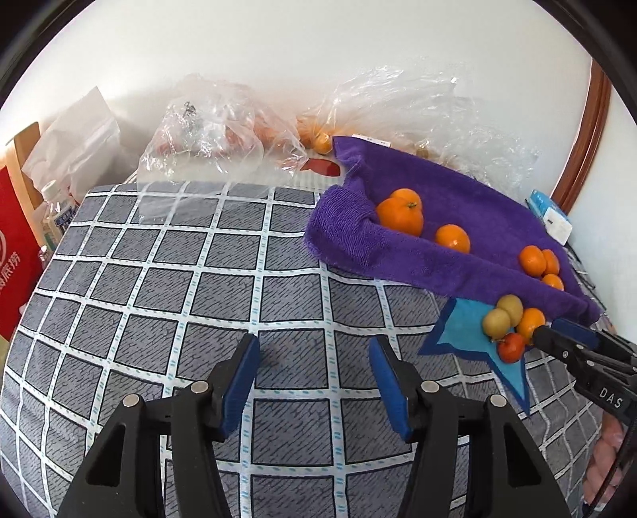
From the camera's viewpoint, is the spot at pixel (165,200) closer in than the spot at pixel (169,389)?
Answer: no
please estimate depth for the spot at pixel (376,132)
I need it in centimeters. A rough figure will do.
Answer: 32
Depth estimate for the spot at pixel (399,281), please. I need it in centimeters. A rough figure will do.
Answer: 17
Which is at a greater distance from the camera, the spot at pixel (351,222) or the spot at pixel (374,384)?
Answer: spot at pixel (351,222)
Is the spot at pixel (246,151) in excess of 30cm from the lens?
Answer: no
